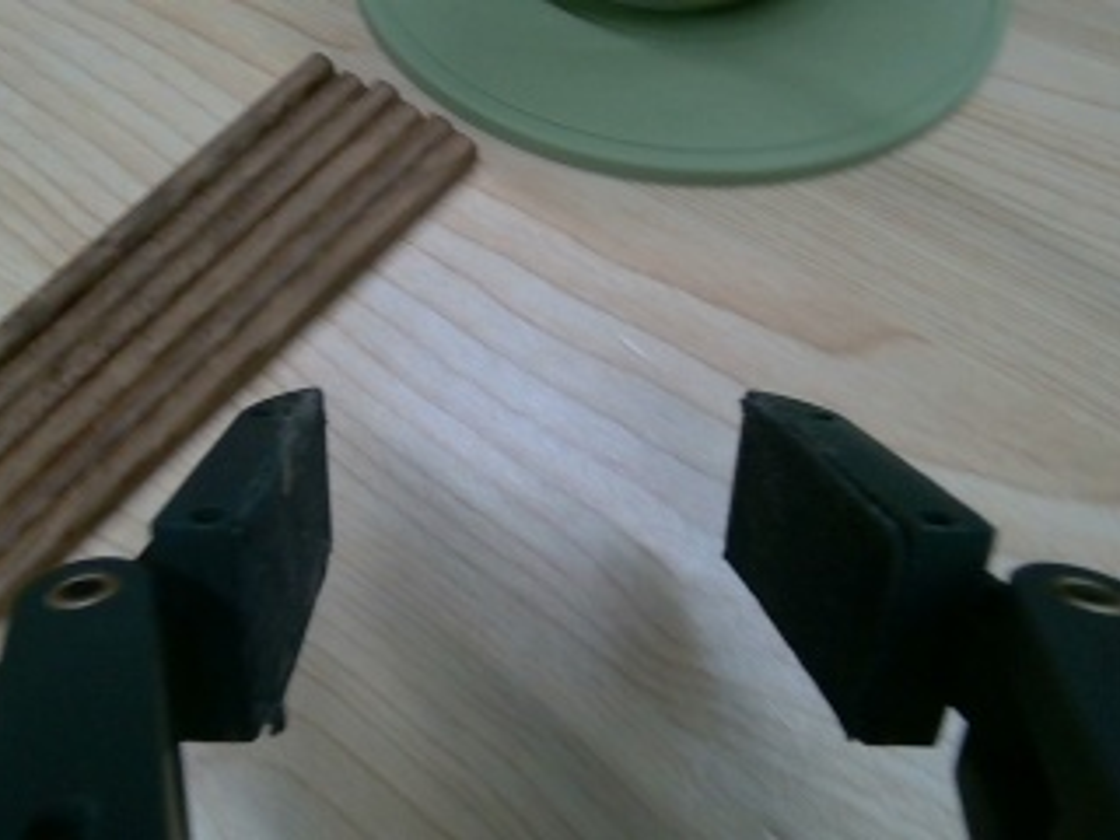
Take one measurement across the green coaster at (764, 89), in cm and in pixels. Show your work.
Actual size ≈ 11.7 cm
Opposite edges: (432, 91), (967, 91)
Apparent size = 967 − 432 = 535 px
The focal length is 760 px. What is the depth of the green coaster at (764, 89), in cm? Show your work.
Distance = focal length × actual size ÷ apparent size = 760 × 11.7 ÷ 535 = 16.6 cm
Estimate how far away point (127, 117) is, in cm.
16.6
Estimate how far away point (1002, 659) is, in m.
0.07
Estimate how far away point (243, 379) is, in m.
0.14
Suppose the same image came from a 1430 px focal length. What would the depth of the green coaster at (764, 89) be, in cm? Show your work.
Distance = focal length × actual size ÷ apparent size = 1430 × 11.7 ÷ 535 = 31.3 cm
